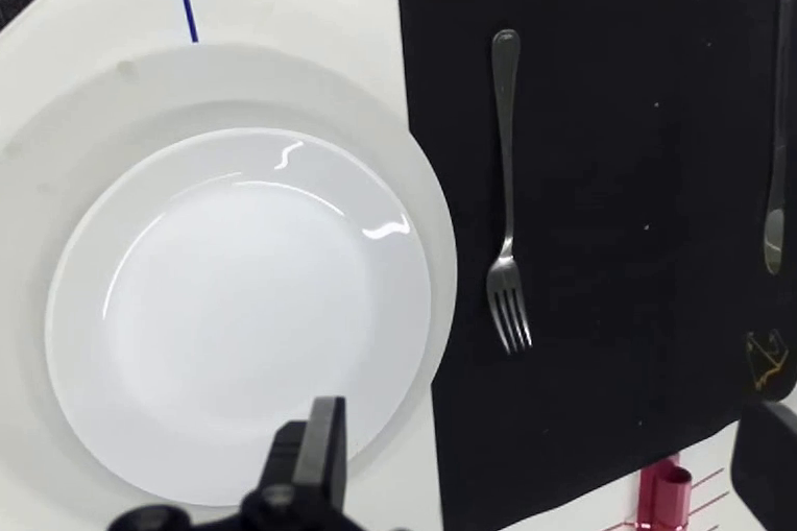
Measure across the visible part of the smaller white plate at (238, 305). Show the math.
Physical size ~ 19.0 cm
Edge pixels: (53, 389), (416, 231)
Size in pixels = sqrt((416 - 53)**2 + (389 - 231)**2) = 396 px
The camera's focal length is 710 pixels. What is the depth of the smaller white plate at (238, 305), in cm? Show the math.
Depth = focal length * physical size / size in pixels = 710 * 19.0 / 396 = 34.1 cm
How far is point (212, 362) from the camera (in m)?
0.358
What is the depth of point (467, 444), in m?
0.470
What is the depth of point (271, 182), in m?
0.342
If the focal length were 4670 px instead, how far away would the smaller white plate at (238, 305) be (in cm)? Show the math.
Depth = focal length * physical size / size in pixels = 4670 * 19.0 / 396 = 224.1 cm
